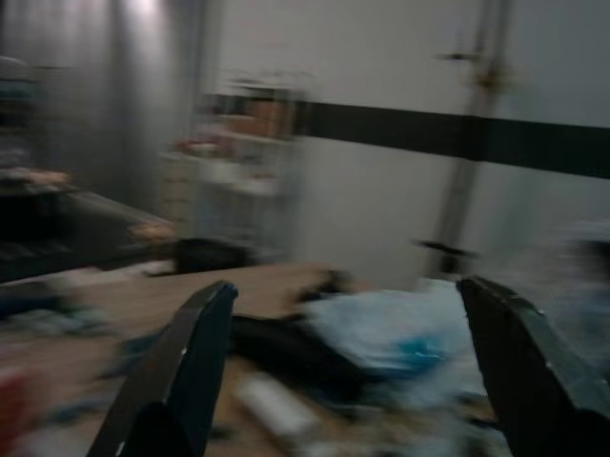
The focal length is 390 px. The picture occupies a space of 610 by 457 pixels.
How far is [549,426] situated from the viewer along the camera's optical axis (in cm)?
6.9

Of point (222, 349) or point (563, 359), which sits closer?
point (563, 359)

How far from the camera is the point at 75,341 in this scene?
472mm

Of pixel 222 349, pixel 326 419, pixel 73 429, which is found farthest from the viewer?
pixel 326 419

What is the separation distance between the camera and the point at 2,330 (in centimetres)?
46.2

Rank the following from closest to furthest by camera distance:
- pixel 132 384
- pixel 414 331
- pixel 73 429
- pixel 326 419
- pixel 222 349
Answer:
pixel 132 384 < pixel 222 349 < pixel 73 429 < pixel 326 419 < pixel 414 331

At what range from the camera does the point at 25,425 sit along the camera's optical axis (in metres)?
0.272

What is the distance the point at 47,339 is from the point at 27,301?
6.4 centimetres

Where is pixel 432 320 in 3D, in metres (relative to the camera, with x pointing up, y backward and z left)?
(-0.121, -0.511, -0.161)

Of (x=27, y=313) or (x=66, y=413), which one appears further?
(x=27, y=313)

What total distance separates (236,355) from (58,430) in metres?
0.196

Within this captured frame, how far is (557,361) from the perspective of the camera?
70mm

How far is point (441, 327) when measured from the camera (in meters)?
0.502

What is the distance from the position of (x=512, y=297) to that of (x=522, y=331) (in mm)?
18

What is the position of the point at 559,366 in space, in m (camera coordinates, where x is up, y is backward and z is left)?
(-0.025, -0.070, -0.045)

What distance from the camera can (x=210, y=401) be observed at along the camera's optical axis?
81 millimetres

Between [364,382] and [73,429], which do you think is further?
[364,382]

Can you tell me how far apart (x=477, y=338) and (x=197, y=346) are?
6.8cm

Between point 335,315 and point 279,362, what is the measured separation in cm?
9.4

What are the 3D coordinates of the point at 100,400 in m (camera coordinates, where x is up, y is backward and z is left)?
(-0.170, -0.381, 0.206)

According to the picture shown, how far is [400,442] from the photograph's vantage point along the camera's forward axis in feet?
1.254

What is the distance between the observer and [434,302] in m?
0.554

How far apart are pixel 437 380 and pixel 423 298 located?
0.390ft
